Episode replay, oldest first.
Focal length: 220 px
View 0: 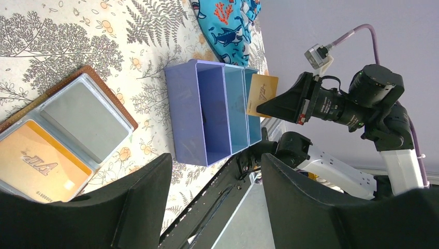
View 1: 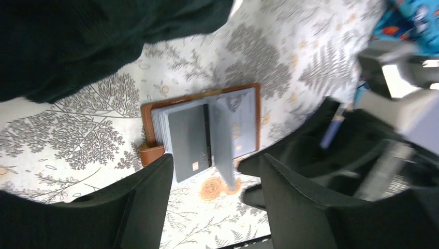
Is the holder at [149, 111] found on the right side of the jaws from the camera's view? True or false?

False

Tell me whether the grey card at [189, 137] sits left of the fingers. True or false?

True

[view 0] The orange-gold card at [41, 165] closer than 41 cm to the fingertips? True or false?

True

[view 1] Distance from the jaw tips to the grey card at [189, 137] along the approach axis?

7.9 cm

